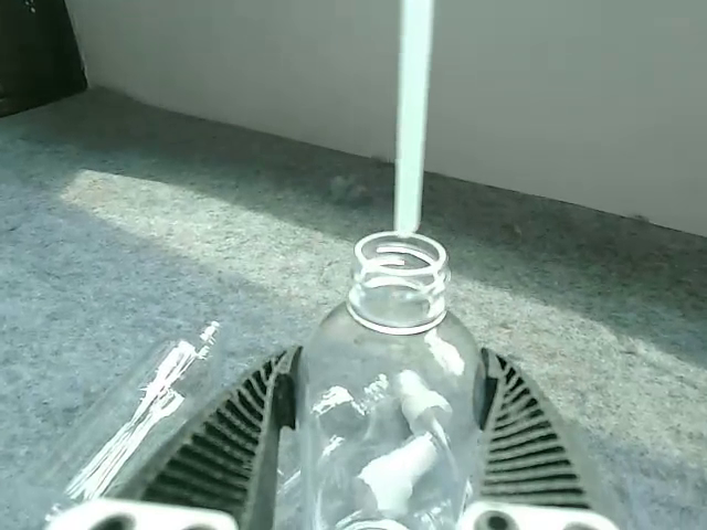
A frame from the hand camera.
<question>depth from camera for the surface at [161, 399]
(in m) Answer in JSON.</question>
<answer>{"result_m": 0.263}</answer>
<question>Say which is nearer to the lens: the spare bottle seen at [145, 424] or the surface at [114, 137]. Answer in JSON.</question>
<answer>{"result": "spare bottle seen at [145, 424]"}</answer>
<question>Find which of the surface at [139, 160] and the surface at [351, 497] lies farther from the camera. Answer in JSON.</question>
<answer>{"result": "surface at [139, 160]"}</answer>
